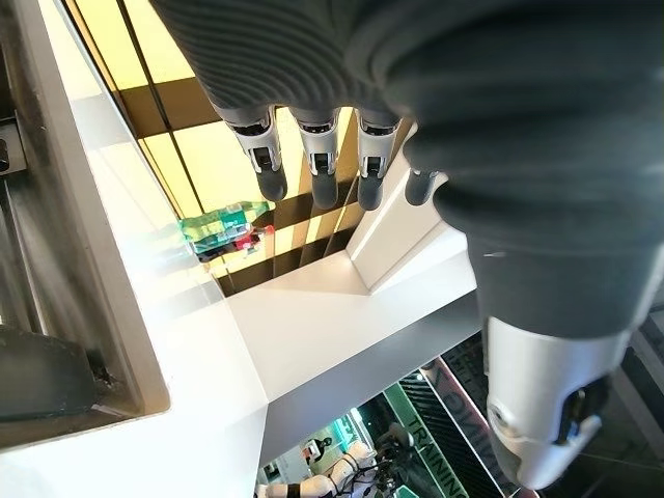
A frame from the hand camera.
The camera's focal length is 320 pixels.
Can you tell how far the point at column 27, row 366 is from the camera?
Answer: About 11.0 centimeters.
Which is closer to where the photo was taken from, the point at column 632, row 237 or the point at column 74, row 241?
Answer: The point at column 632, row 237.
Camera-wise, the point at column 455, row 175 or the point at column 97, row 295, which is closer?
Answer: The point at column 455, row 175.
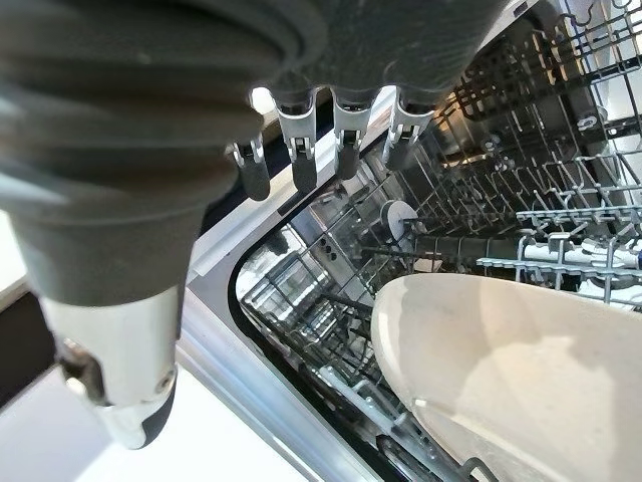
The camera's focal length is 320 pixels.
Can you tell how far the point at column 489, row 152 is from the camera?
Answer: About 54.3 centimeters.
Which is closer to where the photo was taken from, the point at column 531, row 230 or the point at column 613, row 444?
Answer: The point at column 613, row 444.
Camera-wise, the point at column 488, row 18 or the point at column 483, row 144, which is closer?
Answer: The point at column 488, row 18.
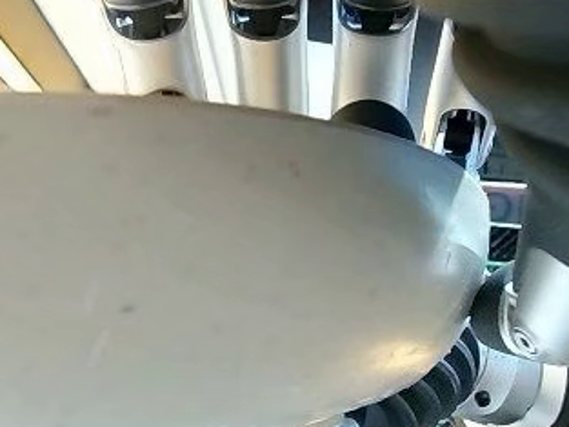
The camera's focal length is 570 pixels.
Can you tell how far the point at column 339, row 86 is from the camera?
Answer: About 13.7 centimeters.
